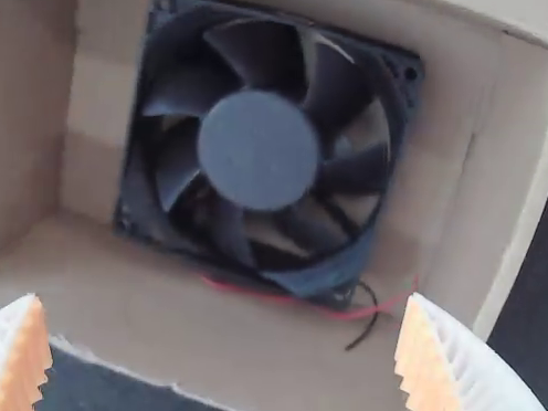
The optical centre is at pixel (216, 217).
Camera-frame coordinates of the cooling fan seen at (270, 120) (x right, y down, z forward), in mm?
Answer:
(17, -31, 192)
